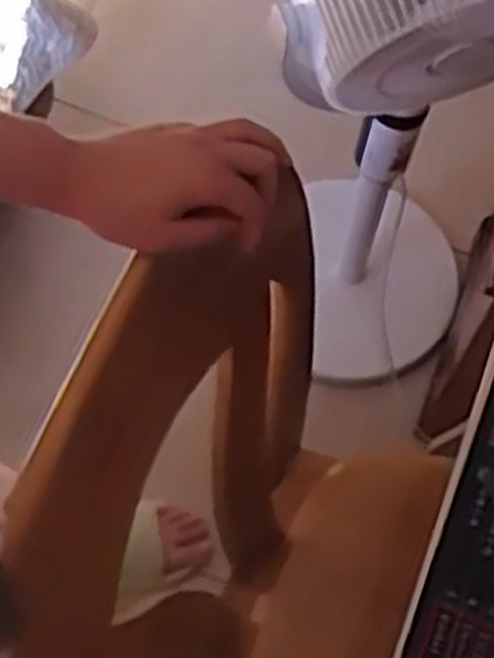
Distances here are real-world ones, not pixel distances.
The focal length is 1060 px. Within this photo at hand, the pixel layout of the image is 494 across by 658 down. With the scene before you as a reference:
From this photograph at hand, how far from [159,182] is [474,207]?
0.969 meters

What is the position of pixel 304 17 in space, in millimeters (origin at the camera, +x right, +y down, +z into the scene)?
(49, -273, 907)

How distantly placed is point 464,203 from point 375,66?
23.81 inches

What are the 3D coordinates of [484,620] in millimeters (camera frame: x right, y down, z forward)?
(152, 185, 685)

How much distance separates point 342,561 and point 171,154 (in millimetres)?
532

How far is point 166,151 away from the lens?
0.596 meters

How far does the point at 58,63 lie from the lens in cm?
131.2

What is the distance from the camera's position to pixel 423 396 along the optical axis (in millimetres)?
1422

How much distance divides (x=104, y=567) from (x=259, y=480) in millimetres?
255

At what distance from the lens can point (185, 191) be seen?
0.593 metres

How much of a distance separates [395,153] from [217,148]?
59.3 centimetres

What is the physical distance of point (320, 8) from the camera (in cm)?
89.5

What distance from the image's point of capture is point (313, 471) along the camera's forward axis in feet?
3.527

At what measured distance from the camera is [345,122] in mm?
1529

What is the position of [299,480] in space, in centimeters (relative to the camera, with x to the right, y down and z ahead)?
(5.3, 14.9, 107.0)

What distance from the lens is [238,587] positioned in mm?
1018

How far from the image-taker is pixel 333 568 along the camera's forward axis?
1.005 m

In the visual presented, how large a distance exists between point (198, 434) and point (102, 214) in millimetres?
820
